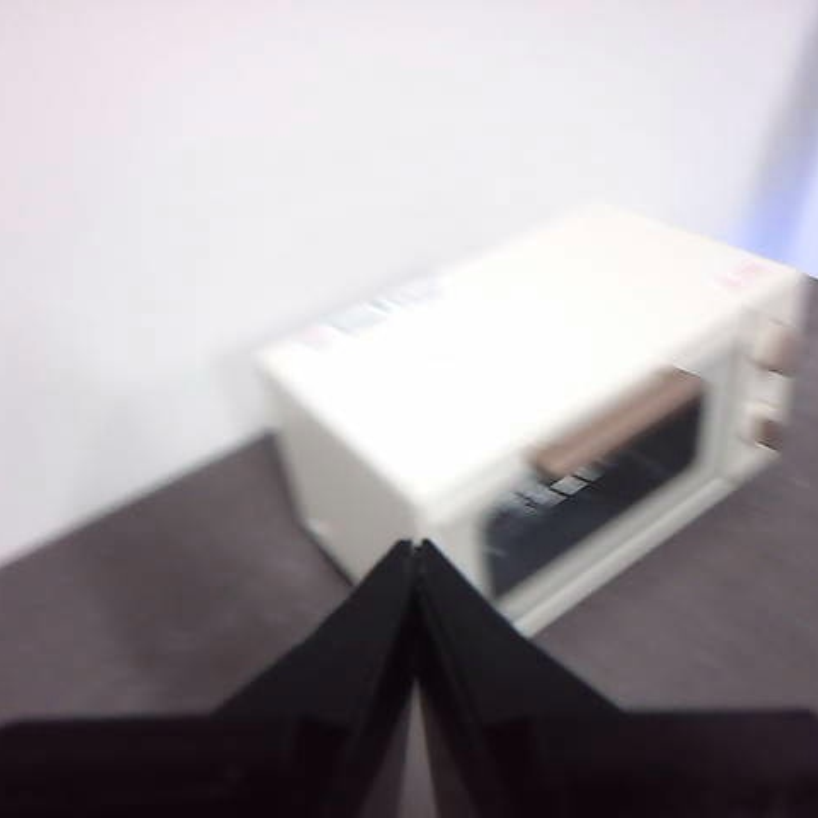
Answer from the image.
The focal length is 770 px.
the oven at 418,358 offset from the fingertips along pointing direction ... 40.9 cm.
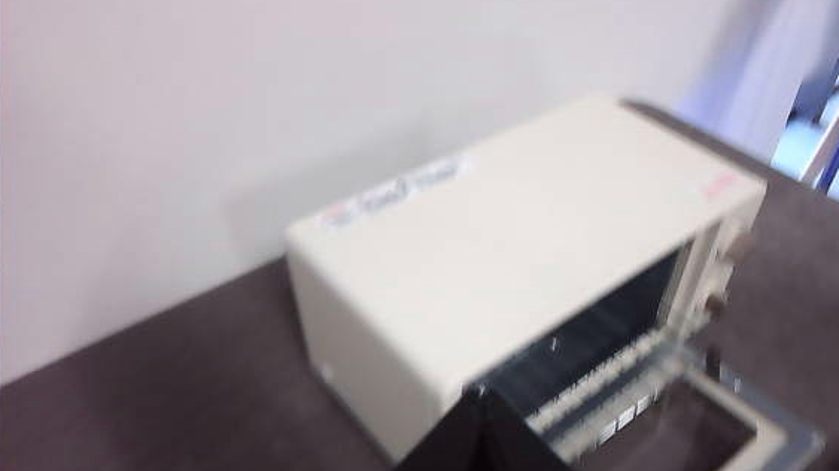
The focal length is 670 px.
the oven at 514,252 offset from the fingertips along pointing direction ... 37.9 cm.
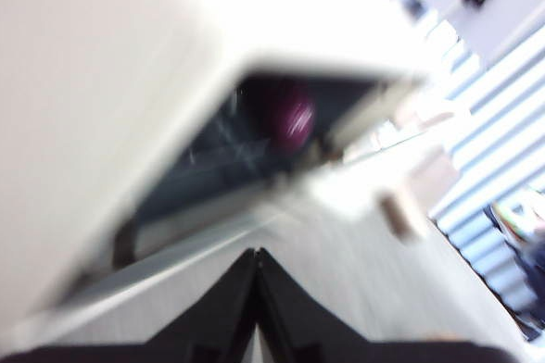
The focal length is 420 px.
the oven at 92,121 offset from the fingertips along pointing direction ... 1.6 cm.
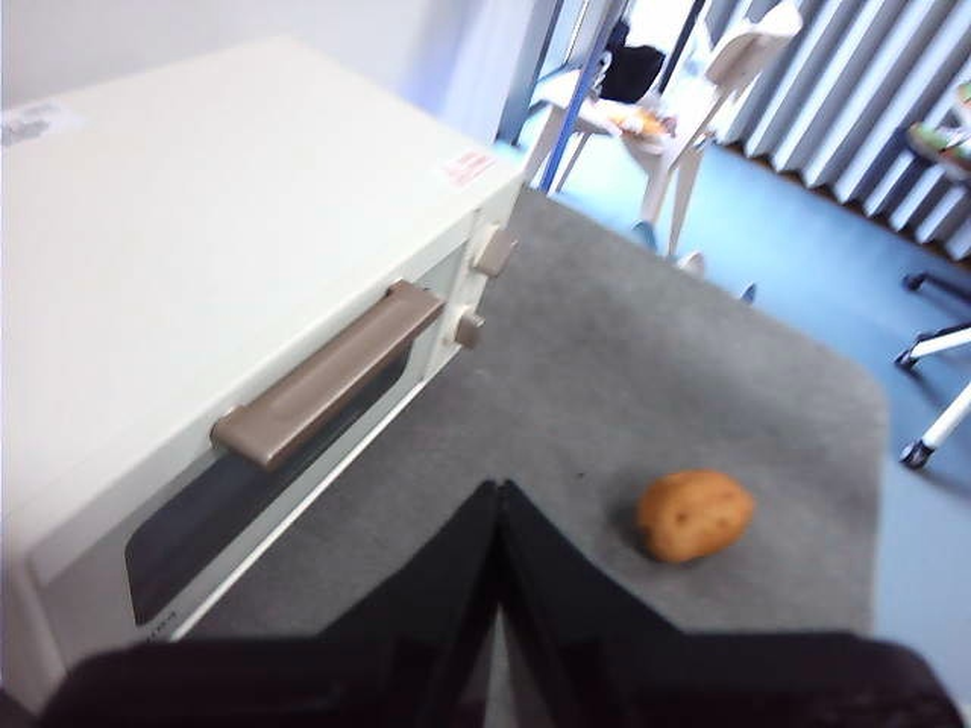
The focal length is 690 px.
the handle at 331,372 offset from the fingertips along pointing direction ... 17.8 cm.
